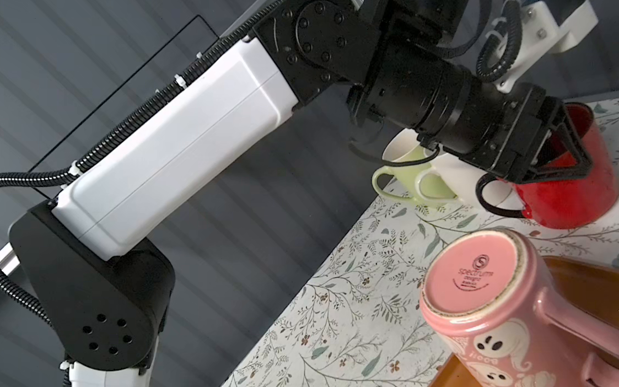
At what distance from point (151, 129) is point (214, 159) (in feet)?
0.145

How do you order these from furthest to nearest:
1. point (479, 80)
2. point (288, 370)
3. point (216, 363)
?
point (216, 363) > point (288, 370) > point (479, 80)

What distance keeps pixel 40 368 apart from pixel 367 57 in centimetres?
70.7

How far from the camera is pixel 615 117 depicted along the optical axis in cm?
41.6

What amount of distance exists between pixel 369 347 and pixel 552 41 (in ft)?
1.140

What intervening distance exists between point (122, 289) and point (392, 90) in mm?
242

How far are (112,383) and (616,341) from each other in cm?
35.2

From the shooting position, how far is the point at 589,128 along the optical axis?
32.5 centimetres

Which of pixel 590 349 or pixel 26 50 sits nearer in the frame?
pixel 590 349

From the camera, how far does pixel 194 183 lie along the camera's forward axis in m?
0.281

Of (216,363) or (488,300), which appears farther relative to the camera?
(216,363)

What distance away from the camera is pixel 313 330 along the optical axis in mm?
557

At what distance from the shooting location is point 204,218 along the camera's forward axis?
701 millimetres

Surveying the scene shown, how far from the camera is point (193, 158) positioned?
276mm

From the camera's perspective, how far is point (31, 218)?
0.259m

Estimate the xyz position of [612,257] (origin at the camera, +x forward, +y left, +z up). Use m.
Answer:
(0.302, -0.266, -0.052)

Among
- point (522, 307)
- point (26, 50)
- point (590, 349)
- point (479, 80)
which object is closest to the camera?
point (522, 307)

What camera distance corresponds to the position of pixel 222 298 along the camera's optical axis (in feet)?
2.361

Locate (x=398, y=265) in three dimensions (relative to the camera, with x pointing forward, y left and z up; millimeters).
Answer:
(519, -129, -98)

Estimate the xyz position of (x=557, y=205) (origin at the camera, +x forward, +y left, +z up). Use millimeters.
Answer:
(345, -243, -12)

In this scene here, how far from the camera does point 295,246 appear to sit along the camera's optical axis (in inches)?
30.03

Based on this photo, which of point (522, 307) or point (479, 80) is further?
point (479, 80)

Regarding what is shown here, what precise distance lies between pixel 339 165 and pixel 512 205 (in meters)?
0.400
